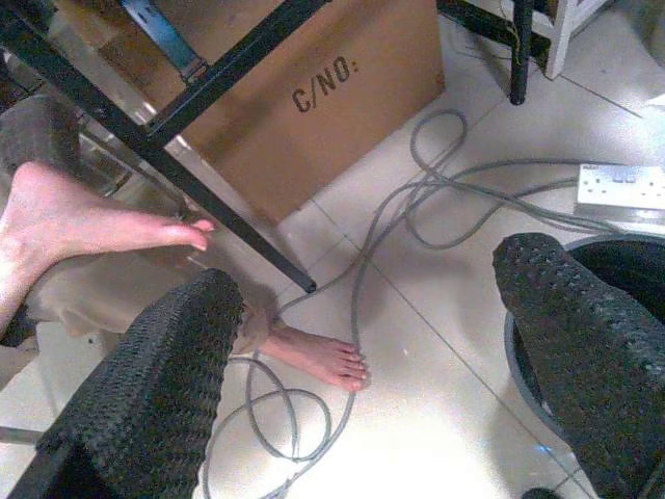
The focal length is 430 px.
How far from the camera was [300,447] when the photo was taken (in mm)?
726

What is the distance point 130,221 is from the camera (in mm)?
409

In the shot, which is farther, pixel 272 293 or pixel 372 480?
pixel 272 293

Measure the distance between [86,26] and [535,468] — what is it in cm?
81.5

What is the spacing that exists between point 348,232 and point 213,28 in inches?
17.27

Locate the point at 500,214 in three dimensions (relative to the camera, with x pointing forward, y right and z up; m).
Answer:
(0.769, 0.302, 0.064)

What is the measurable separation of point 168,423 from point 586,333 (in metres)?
0.067

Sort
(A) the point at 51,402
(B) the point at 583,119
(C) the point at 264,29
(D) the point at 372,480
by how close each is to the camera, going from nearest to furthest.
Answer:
(C) the point at 264,29, (D) the point at 372,480, (B) the point at 583,119, (A) the point at 51,402

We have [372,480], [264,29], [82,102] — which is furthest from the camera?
[372,480]

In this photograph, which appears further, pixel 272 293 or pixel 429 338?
pixel 272 293

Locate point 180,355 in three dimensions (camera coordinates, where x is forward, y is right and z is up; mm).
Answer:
(70, -25, -17)

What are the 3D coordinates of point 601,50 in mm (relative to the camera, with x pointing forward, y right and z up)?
(823, 522, 391)

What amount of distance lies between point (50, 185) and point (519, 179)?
72.4cm

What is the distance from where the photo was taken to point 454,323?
0.725 meters

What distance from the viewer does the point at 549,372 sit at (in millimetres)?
77

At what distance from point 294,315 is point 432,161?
0.412 meters

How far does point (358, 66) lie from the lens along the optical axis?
0.719m

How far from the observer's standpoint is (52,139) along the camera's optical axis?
0.642 m

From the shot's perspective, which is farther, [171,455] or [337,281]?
[337,281]

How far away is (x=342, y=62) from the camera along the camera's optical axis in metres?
0.692

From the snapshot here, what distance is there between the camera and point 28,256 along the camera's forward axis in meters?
0.413

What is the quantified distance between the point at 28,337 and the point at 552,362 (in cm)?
57.7

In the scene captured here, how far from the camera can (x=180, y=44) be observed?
42.6 cm
